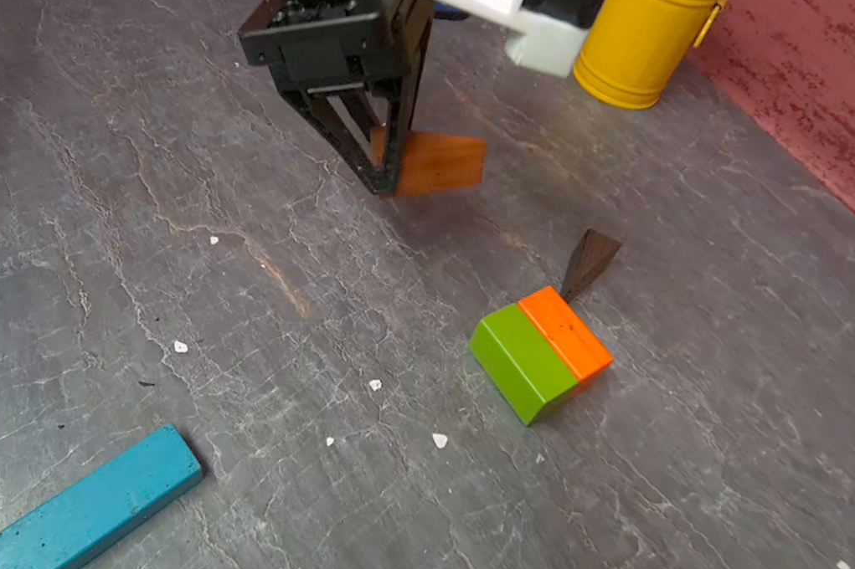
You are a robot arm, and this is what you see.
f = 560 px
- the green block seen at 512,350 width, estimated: 3.9 cm.
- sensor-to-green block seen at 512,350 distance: 33.2 cm.
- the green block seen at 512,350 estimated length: 6.1 cm.
